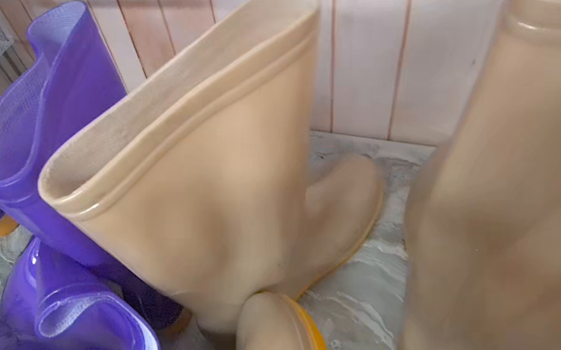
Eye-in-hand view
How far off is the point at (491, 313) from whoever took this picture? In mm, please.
About 224 mm.
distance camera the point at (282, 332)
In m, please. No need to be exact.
I'd estimate 0.26 m.
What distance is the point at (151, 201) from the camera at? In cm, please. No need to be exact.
Its depth is about 19 cm.
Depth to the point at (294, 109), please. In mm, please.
Looks like 229 mm.
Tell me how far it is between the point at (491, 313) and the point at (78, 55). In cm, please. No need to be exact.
Approximately 27 cm.
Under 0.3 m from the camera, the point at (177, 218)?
Yes.
